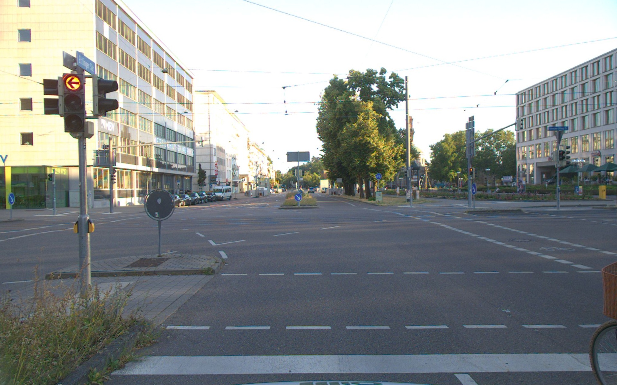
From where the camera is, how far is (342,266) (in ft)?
35.8

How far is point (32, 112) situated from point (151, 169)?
798 inches

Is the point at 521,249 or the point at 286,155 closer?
the point at 521,249

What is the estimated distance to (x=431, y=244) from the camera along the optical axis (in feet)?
48.5

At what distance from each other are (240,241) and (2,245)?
25.4ft

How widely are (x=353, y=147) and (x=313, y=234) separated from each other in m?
42.5

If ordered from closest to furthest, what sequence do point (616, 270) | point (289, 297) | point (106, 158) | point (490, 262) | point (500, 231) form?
point (616, 270), point (289, 297), point (490, 262), point (500, 231), point (106, 158)

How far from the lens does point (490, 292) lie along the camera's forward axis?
814 cm

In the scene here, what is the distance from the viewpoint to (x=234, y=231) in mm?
18870

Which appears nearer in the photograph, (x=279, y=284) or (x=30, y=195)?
(x=279, y=284)

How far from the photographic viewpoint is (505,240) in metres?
15.5

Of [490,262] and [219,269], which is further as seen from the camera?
[490,262]

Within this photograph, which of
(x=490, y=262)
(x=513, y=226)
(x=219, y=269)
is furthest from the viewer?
(x=513, y=226)

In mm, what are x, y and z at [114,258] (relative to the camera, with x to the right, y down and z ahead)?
(-4866, 1610, 12674)

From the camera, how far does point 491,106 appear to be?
26346mm

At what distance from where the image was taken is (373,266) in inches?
424

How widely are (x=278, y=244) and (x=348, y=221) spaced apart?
9058 millimetres

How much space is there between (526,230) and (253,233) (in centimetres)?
949

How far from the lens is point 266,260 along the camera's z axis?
11.7 m

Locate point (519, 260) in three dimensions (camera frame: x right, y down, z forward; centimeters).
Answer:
(462, 151, 1167)

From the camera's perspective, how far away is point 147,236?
18.0m

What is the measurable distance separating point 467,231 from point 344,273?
9.37 meters

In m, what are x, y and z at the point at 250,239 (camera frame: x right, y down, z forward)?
(-1.96, 1.49, 16.12)
